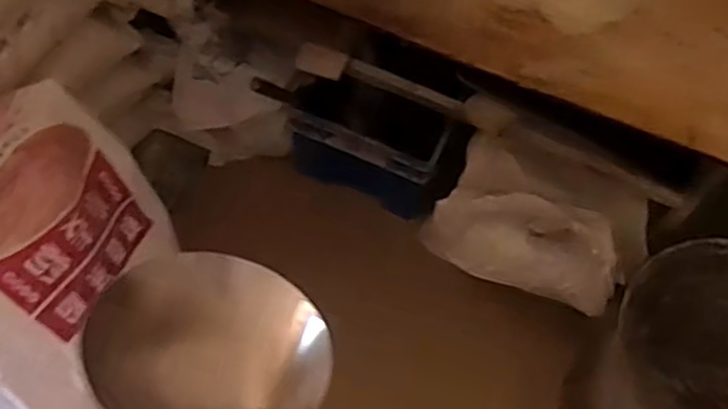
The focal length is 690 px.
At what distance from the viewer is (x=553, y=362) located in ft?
4.939

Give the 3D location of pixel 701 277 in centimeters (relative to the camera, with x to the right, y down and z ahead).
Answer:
(66.6, 14.4, 136.8)

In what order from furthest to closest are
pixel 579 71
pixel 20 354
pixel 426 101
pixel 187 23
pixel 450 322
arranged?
pixel 450 322 → pixel 187 23 → pixel 426 101 → pixel 579 71 → pixel 20 354

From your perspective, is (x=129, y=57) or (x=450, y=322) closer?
(x=129, y=57)

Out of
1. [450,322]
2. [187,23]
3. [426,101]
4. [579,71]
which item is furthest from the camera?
[450,322]

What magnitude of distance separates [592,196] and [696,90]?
292 millimetres

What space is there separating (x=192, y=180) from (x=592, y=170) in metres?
0.964

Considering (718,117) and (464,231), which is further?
(464,231)

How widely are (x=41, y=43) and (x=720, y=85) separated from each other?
1.155 metres

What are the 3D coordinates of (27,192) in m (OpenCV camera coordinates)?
(-0.505, -0.018, 1.042)

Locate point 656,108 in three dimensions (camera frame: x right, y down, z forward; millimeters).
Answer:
(457, -150, 1083)

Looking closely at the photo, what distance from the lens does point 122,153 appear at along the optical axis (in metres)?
1.176

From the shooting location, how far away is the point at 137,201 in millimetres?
1177

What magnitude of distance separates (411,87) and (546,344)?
64.4cm

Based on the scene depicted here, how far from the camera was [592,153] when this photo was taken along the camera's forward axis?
1285 mm

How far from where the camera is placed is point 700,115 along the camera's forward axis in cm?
106.7

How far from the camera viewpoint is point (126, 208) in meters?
1.155

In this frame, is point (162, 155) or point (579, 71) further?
point (162, 155)

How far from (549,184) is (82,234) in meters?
0.848

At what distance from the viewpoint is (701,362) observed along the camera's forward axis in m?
1.377

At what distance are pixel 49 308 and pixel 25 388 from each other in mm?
116

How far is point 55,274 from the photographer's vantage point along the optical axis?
1023 mm

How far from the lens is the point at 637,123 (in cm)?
106.0
